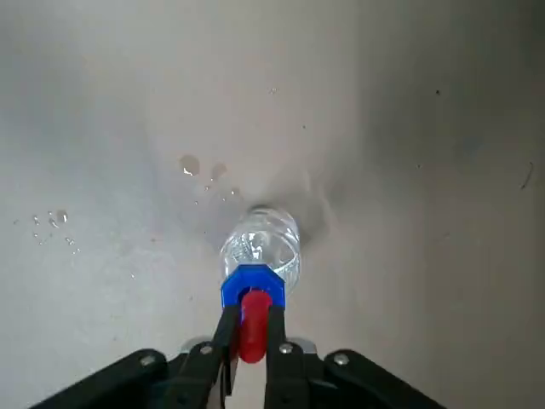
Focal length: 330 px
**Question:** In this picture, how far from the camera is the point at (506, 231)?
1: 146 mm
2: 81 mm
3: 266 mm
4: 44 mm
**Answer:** 3: 266 mm

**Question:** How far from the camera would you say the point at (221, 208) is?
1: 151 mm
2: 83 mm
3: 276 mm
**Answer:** 3: 276 mm

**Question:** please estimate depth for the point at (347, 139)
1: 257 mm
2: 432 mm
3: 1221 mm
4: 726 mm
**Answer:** 1: 257 mm

